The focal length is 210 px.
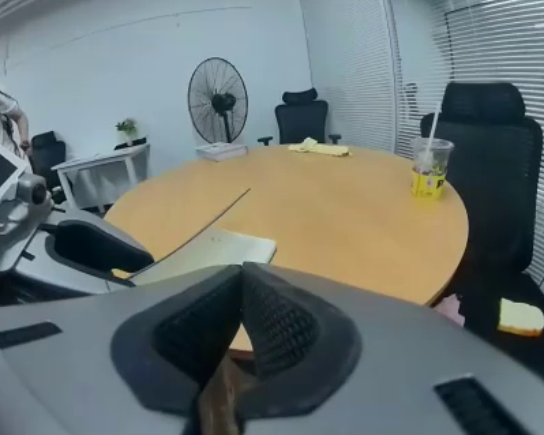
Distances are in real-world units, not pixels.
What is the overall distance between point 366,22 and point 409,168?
1.216 meters

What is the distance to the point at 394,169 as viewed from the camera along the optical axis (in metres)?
0.584

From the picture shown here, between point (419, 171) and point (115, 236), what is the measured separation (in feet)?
1.787

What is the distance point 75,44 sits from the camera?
3.554 ft

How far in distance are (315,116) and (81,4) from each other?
2.974 m

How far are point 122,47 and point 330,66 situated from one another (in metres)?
2.199

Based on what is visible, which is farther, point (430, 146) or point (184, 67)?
point (184, 67)

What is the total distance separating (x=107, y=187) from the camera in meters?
2.013

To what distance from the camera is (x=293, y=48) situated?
1774mm

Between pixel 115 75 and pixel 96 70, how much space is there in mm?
255

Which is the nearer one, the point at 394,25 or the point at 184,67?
the point at 394,25

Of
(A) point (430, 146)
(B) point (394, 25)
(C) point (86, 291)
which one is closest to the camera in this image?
(C) point (86, 291)

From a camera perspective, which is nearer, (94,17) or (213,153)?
(213,153)

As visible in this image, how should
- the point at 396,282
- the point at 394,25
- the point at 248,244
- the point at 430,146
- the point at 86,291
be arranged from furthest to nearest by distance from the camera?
the point at 394,25, the point at 430,146, the point at 248,244, the point at 396,282, the point at 86,291

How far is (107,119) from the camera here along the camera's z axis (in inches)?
64.14

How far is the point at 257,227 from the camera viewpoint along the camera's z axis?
0.397 metres

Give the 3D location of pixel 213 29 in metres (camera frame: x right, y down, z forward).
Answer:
(-0.584, -1.951, 1.504)

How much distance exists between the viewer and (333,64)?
1.445 metres

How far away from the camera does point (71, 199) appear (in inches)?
58.97

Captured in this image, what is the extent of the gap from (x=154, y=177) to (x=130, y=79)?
71.03 inches

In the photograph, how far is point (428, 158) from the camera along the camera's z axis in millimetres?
382

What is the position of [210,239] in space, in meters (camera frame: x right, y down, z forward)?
(-0.103, 0.040, 0.346)

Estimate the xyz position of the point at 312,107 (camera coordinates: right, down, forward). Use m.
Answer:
(0.408, -1.002, 1.712)
